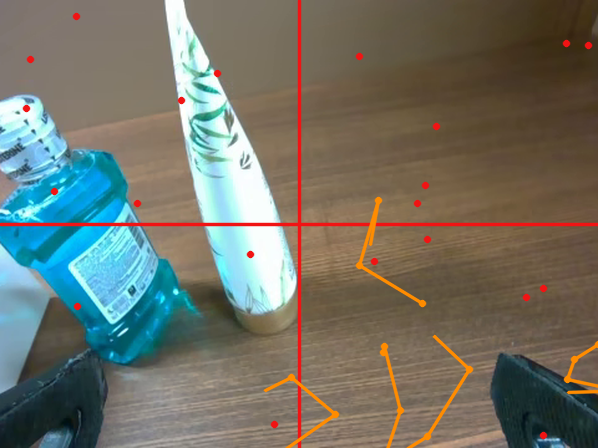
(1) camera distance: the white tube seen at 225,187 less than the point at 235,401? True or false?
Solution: true
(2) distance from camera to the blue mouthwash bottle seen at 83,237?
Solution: Maybe 8.8 inches.
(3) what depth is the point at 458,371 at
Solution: Roughly 9.6 inches from the viewpoint.
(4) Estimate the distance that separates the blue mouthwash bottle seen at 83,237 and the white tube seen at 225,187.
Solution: Somewhere around 3.4 inches.
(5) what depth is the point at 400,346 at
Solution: 10.3 inches or so.
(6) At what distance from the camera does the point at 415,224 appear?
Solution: About 13.6 inches.
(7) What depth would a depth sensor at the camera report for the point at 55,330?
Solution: Depth: 12.3 inches.
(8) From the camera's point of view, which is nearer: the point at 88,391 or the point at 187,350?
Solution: The point at 88,391, it seems.
